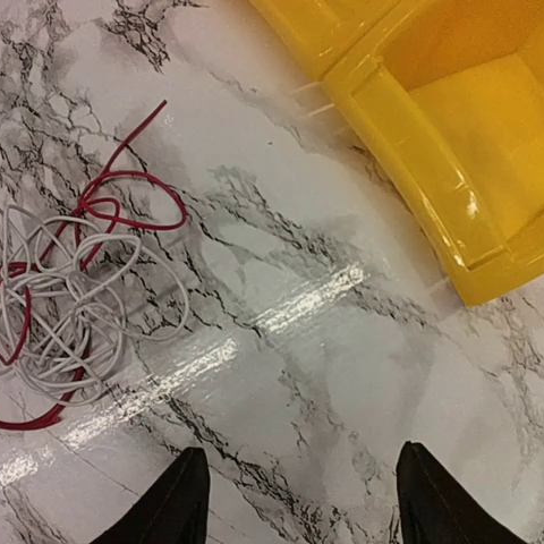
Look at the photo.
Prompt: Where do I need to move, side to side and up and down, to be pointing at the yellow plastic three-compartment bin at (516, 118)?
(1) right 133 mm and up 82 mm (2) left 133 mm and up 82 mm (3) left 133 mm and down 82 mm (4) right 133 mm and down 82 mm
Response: (1) right 133 mm and up 82 mm

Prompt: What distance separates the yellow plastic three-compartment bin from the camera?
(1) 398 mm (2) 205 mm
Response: (2) 205 mm

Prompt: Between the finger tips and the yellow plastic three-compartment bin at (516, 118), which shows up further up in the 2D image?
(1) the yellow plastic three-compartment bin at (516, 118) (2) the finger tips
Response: (1) the yellow plastic three-compartment bin at (516, 118)

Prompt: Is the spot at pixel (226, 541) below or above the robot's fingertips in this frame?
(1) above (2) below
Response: (2) below

